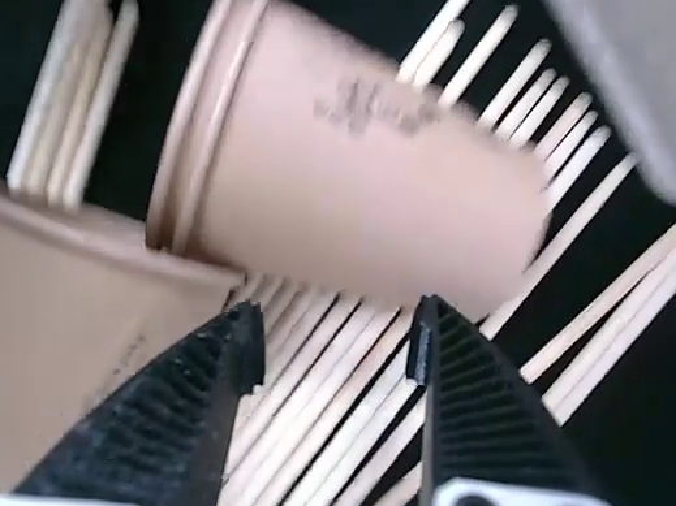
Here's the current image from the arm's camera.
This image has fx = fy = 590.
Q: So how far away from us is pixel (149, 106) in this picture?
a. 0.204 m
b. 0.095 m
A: a
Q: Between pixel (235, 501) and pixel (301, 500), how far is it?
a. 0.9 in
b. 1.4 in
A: a
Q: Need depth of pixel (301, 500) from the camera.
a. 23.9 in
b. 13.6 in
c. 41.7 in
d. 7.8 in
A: d
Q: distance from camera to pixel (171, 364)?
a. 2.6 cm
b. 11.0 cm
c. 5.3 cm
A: b
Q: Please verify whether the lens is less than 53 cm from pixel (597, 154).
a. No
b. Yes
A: b
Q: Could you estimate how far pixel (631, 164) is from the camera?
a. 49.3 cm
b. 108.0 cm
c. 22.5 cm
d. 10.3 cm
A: c
